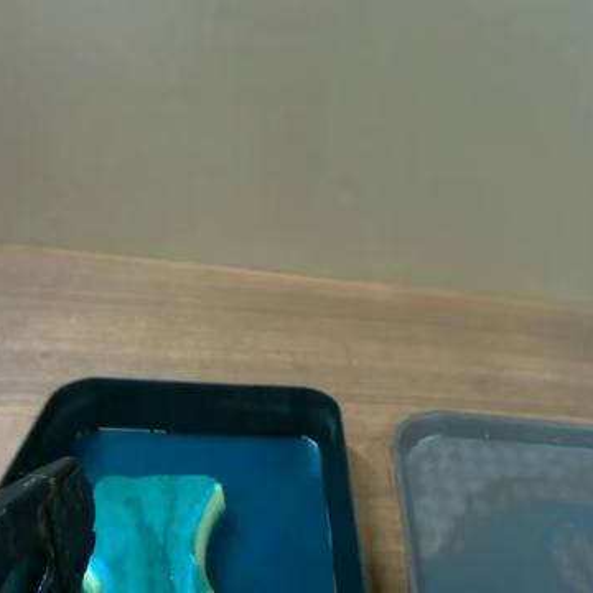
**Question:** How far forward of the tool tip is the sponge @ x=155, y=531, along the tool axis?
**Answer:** 0.122 meters

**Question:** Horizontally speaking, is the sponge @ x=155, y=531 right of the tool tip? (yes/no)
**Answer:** no

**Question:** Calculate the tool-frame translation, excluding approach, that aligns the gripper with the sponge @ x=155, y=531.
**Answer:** 0.105 meters left; 0.157 meters down

